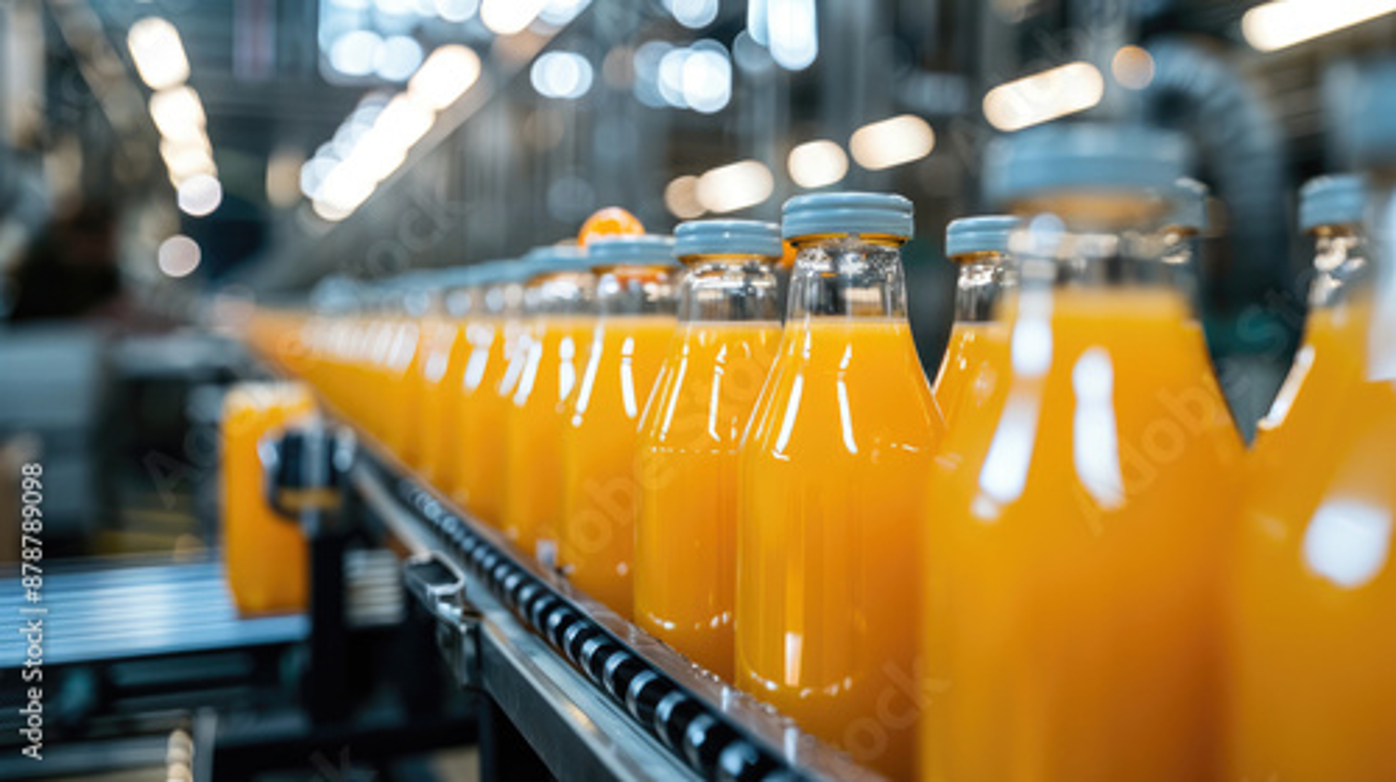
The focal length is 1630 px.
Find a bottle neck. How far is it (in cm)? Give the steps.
Location: (847, 280)
Edges: (791, 280), (903, 277)
Apparent span = sqrt((903 - 791)^2 + (280 - 277)^2) = 112 px
True span: about 3.6 cm
Depth = focal length * true span / apparent span = 1630 * 3.6 / 112 = 52.4 cm
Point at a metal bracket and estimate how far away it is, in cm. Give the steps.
Location: (448, 613)
Edges: (422, 554), (478, 685)
Apparent span = sqrt((478 - 422)^2 + (685 - 554)^2) = 142 px
True span: about 6.4 cm
Depth = focal length * true span / apparent span = 1630 * 6.4 / 142 = 73.5 cm
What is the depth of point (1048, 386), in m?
0.438
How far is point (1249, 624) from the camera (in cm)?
41.2
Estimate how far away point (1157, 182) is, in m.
0.410
